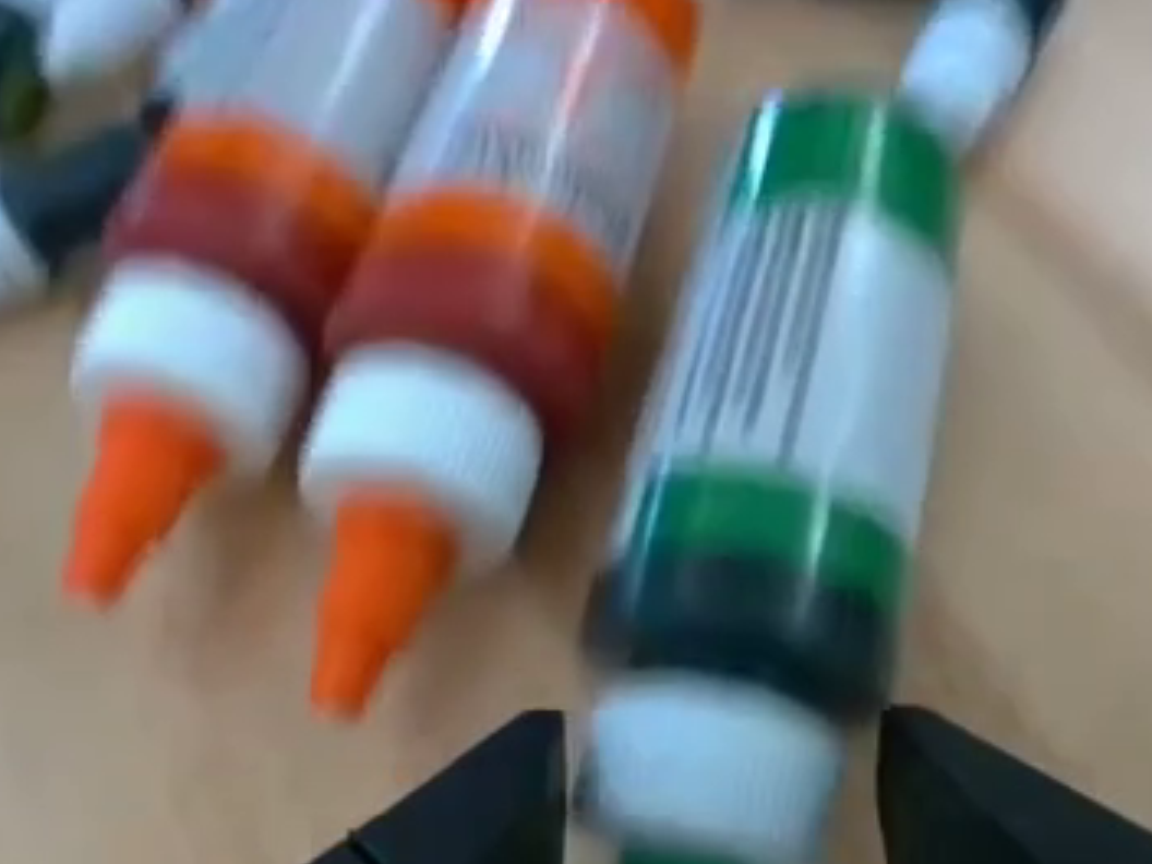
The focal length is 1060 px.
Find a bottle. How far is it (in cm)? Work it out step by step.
Location: (476, 315)
Edges: (343, 299), (601, 373)
Size in pixels = sqrt((601 - 343)^2 + (373 - 299)^2) = 268 px
Real size ≈ 3.2 cm
Distance from the camera = focal length * real size / size in pixels = 1060 * 3.2 / 268 = 12.7 cm
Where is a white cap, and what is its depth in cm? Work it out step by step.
Location: (423, 430)
Edges: (318, 411), (530, 489)
Size in pixels = sqrt((530 - 318)^2 + (489 - 411)^2) = 226 px
Real size ≈ 2.7 cm
Distance from the camera = focal length * real size / size in pixels = 1060 * 2.7 / 226 = 12.7 cm
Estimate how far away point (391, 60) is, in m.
0.148
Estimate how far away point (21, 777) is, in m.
0.137
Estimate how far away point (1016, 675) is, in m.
0.133
